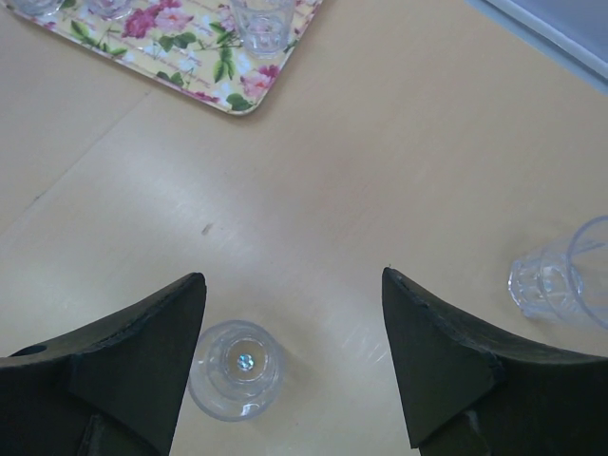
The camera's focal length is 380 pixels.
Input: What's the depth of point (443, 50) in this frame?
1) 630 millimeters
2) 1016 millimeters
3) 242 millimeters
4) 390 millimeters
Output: 4
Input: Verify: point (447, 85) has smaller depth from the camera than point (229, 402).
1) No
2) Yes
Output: 1
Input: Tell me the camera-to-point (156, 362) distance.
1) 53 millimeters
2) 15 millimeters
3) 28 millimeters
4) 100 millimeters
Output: 4
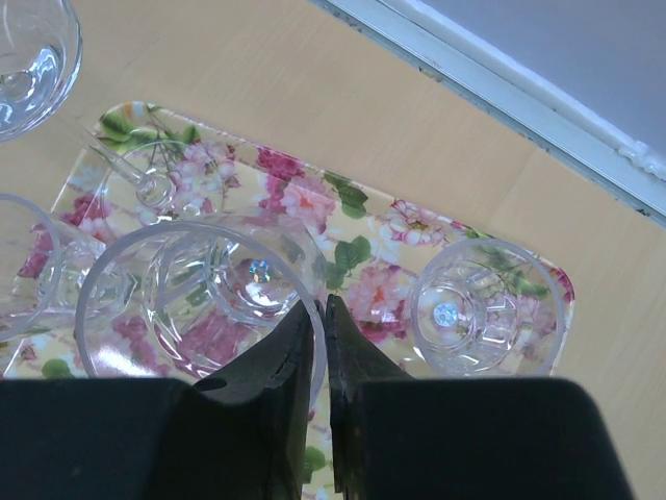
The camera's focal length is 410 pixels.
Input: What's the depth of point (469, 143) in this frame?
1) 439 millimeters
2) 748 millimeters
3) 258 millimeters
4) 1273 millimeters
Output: 3
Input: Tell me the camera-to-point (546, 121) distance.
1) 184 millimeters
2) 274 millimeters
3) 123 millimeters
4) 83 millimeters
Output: 2
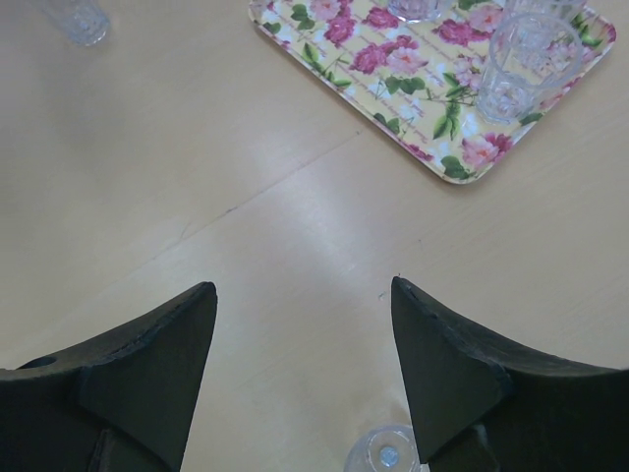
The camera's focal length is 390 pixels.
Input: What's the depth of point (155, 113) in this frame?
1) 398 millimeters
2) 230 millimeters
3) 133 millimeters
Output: 1
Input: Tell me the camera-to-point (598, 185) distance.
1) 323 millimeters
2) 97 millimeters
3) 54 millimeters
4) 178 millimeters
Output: 1
